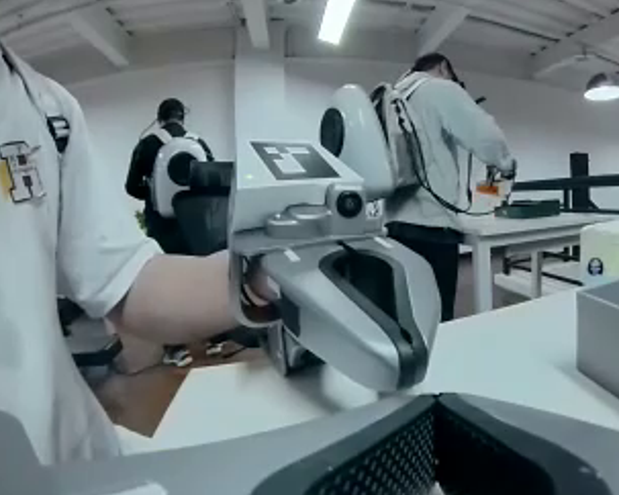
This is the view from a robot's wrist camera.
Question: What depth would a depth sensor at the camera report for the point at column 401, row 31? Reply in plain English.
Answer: 3.15m, roughly.

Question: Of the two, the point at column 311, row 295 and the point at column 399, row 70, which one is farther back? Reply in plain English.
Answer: The point at column 399, row 70 lies farther out.

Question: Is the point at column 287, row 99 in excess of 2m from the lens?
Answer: Yes

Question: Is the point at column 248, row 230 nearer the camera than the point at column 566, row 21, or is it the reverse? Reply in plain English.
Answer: Should be the point at column 248, row 230.

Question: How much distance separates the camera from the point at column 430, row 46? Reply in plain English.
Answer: Maybe 2.92m.

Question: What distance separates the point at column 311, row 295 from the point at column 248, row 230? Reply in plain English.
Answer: The distance is about 0.08m.

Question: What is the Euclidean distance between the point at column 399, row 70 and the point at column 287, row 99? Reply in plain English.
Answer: Straight line: 1.33m.

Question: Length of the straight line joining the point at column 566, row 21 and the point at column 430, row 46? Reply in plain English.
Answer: ~1.67m

